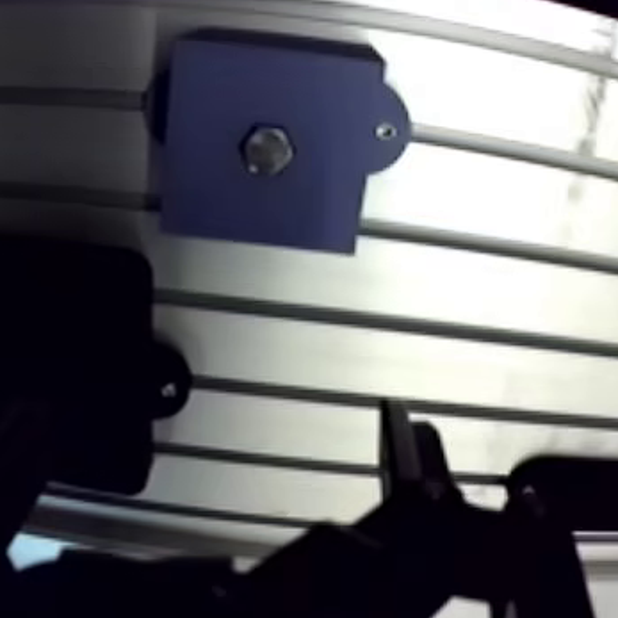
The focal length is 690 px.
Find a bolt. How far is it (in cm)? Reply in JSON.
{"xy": [268, 150], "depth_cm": 23.3}
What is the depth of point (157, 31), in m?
0.275
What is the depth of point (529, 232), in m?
0.326
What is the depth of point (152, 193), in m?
0.314
